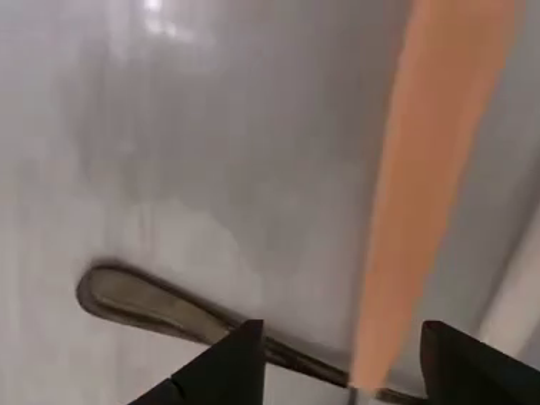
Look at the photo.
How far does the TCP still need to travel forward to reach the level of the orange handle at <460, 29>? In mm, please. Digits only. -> 10
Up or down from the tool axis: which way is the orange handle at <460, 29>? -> up
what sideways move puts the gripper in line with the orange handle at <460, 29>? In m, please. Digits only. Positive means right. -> +0.023
